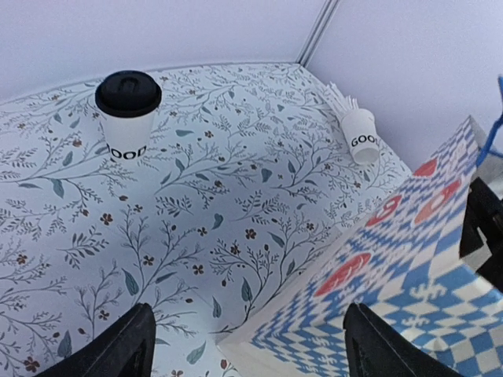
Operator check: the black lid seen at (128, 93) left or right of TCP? Left.
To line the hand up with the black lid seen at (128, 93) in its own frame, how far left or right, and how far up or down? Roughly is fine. Left by 15 centimetres / up by 6 centimetres.
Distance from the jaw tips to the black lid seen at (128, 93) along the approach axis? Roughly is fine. About 25 centimetres.
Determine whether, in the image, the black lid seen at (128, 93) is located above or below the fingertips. Above.
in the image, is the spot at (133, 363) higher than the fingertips No.
